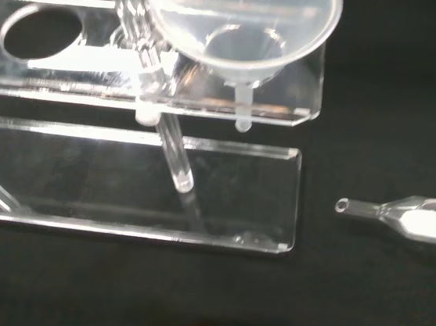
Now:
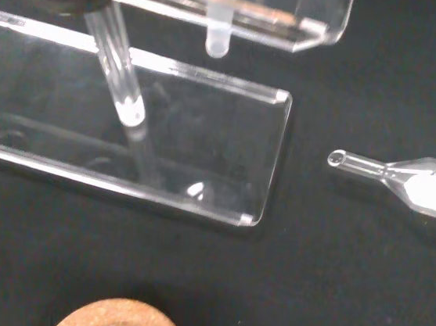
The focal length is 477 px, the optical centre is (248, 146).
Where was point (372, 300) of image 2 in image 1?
[385, 315]
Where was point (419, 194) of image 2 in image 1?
[412, 225]
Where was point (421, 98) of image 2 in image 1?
[403, 150]
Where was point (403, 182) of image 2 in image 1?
[398, 217]
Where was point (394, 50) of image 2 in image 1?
[376, 115]
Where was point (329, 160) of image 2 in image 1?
[337, 207]
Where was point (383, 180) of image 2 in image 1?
[381, 218]
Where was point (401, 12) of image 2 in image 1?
[378, 85]
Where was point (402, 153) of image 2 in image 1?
[394, 196]
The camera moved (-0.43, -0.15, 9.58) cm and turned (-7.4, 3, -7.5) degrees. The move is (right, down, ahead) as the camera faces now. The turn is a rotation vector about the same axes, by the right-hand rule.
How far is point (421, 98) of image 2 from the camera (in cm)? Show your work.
Match in image 1: (403, 150)
Lens distortion: small
Corrected for the turn = (403, 150) rotated by (7.4, -3, 7.5) degrees = (379, 107)
Shift in x = 379 − 421 = -42 px
Pixels from centre = 379 − 248 = 131 px
Depth = (focal length × move right − pixels from centre × move ahead) / shift = (477 × (-0.43) − 131 × 9.58) / (-42) = (-205.11 − 1254.98) / (-42) = -1460.09 / (-42) = 34.8 cm
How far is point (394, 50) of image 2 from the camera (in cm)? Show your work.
Match in image 1: (376, 115)
Lens distortion: small
Corrected for the turn = (376, 115) rotated by (7.4, -3, 7.5) degrees = (358, 69)
Shift in x = 358 − 394 = -36 px
Pixels from centre = 358 − 248 = 110 px
Depth = (focal length × move right − pixels from centre × move ahead) / shift = (477 × (-0.43) − 110 × 9.58) / (-36) = (-205.11 − 1053.8) / (-36) = -1258.91 / (-36) = 35.0 cm
